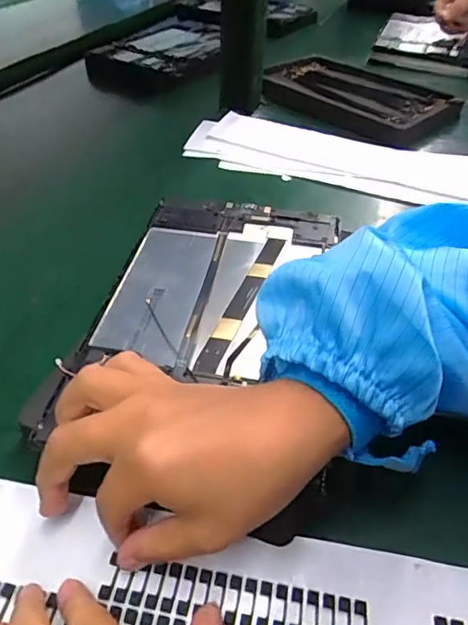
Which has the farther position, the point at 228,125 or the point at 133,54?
the point at 133,54

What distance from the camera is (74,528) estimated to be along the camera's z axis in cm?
24.9

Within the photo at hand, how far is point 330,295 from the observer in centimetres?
21.7

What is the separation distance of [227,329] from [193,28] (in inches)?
29.43

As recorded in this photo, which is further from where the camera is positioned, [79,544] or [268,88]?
[268,88]

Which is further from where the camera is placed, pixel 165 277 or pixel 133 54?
pixel 133 54

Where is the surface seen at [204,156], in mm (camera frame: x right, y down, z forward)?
(-32, -166, 539)

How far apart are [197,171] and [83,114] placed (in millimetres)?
343

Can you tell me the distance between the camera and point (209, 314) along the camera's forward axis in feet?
1.056

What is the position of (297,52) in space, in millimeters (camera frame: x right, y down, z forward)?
(127, -522, 1001)

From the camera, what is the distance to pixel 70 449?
219 millimetres

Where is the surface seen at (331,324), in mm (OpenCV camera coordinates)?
(42, 5, 217)

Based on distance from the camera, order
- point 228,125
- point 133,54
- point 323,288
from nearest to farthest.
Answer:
point 323,288
point 228,125
point 133,54

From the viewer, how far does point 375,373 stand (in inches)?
8.40

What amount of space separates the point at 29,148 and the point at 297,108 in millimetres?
454

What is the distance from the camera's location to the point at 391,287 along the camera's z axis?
0.213 m

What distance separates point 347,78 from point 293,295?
1.885 feet

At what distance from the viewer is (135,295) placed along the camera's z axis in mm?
334

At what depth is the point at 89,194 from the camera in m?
0.890

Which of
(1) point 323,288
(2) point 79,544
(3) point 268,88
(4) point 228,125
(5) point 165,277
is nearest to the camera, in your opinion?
(1) point 323,288

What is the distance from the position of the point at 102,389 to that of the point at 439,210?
188 millimetres

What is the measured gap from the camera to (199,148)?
21.39 inches

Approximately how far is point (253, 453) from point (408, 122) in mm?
517
